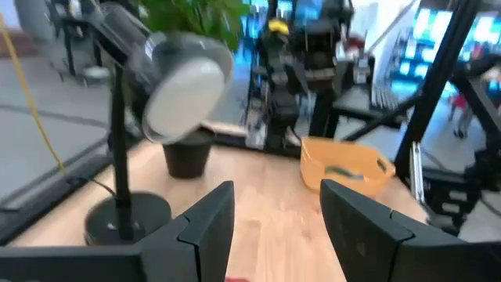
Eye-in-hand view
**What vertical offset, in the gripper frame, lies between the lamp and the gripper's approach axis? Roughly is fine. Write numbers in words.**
up four centimetres

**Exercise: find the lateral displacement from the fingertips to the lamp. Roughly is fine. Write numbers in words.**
left eight centimetres

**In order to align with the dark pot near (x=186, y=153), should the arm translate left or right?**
left

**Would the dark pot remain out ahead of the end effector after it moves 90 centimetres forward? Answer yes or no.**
no

